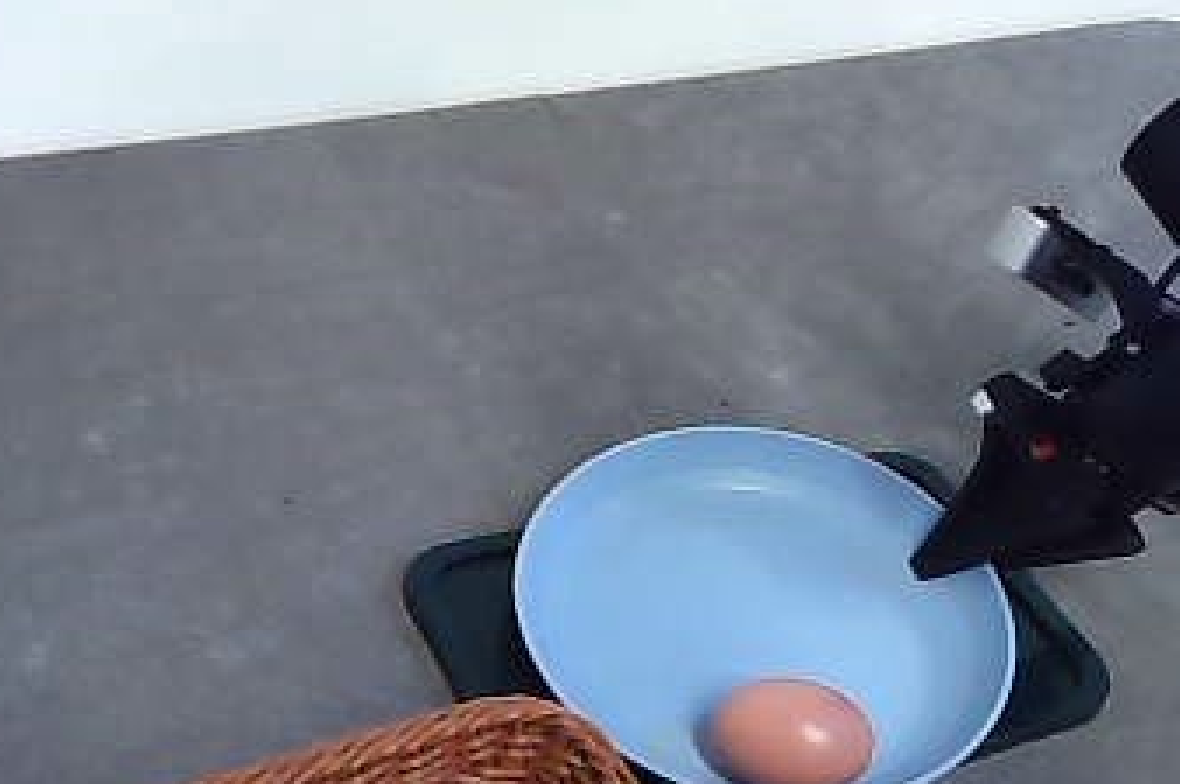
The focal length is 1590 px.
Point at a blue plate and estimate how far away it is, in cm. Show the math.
Location: (705, 561)
Edges: (539, 504), (990, 729)
Apparent size = √((990 − 539)² + (729 − 504)²) = 504 px
Real size ≈ 20.4 cm
Depth = focal length × real size ÷ apparent size = 1590 × 20.4 ÷ 504 = 64.4 cm
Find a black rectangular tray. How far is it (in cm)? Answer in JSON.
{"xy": [456, 579], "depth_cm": 66.5}
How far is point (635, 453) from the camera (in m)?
0.706
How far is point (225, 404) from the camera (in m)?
0.733
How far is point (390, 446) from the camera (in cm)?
72.6
